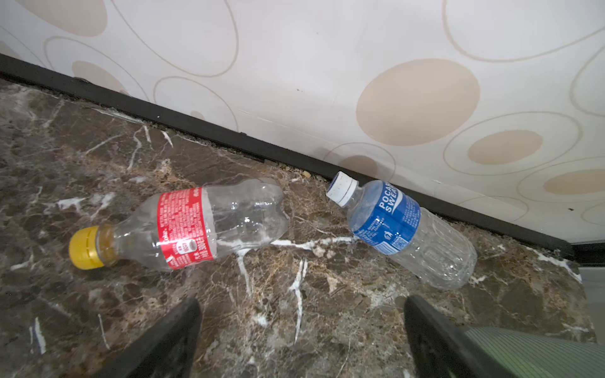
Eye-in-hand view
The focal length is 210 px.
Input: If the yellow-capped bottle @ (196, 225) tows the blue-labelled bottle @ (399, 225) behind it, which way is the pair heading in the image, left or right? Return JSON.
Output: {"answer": "left"}
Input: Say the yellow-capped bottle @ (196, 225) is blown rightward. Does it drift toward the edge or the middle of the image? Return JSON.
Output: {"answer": "the middle"}
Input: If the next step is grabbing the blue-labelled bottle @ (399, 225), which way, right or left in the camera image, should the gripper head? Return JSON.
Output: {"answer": "right"}
